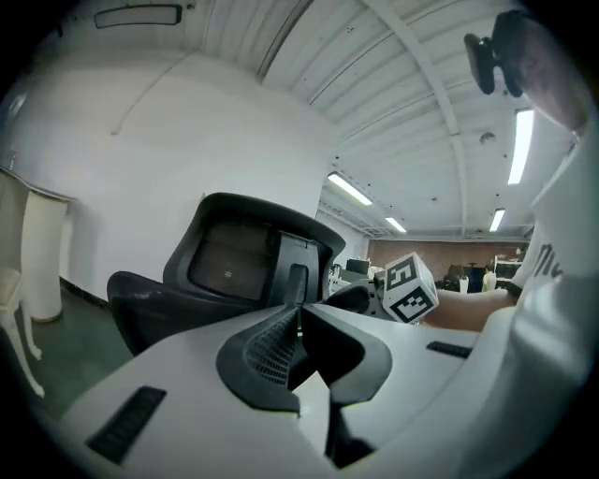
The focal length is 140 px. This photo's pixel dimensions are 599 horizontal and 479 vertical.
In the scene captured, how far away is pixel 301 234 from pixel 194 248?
18.0 centimetres

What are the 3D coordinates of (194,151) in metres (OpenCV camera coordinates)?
(-0.724, -0.601, 0.759)

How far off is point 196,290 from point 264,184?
1.02 meters

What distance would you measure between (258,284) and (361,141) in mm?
2202

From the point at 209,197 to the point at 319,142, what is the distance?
1555mm

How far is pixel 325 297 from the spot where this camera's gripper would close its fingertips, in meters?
0.22

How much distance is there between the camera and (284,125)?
1121mm

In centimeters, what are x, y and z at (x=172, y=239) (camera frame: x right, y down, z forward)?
(-80.9, 1.1, 73.2)

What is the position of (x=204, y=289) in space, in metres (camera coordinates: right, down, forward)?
(-0.137, 0.076, 0.177)

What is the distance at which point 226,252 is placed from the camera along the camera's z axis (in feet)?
0.68

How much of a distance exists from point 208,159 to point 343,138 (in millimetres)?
1735

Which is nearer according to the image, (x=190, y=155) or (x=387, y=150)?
(x=190, y=155)

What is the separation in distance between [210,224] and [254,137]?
1.13 m

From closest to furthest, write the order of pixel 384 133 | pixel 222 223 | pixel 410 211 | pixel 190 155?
pixel 222 223 < pixel 190 155 < pixel 384 133 < pixel 410 211

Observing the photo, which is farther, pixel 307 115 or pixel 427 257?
pixel 427 257

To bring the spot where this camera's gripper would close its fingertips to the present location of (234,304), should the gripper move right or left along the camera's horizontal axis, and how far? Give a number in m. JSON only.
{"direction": "left", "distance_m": 0.092}

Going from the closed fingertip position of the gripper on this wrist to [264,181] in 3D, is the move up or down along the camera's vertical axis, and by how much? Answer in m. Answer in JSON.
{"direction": "up", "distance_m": 0.499}

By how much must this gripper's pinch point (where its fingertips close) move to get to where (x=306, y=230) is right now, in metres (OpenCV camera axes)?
(0.005, -0.064, 0.111)

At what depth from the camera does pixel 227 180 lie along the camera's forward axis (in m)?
0.91

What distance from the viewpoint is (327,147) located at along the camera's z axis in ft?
4.61

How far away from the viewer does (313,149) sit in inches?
51.22

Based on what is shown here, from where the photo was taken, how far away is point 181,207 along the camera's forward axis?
0.75 meters

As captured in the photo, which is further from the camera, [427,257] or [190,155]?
[427,257]

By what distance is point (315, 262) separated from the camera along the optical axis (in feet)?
0.62

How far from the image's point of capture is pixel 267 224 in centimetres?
21.1

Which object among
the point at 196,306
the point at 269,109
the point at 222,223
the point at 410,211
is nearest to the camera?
the point at 196,306

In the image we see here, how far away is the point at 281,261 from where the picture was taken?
162 mm
